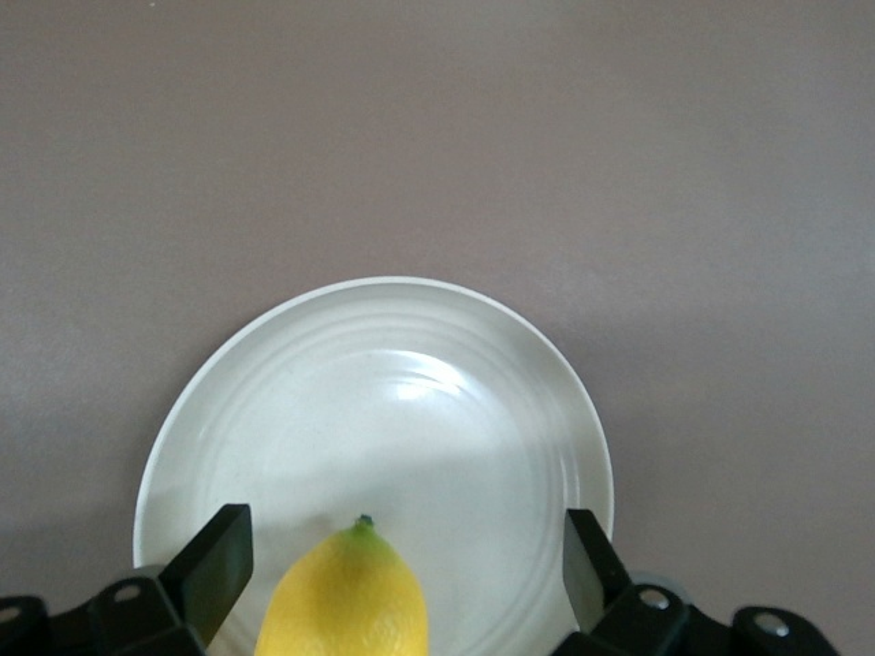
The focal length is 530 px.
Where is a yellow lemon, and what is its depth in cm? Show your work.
Position in the image: (345, 602)
Edge pixels: (278, 586), (419, 586)
Apparent size = 419 - 278 = 141 px
Real size ≈ 5.0 cm
Depth = focal length * real size / apparent size = 530 * 5.0 / 141 = 18.8 cm
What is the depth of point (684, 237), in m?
0.297
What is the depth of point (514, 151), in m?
0.268
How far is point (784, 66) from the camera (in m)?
0.329
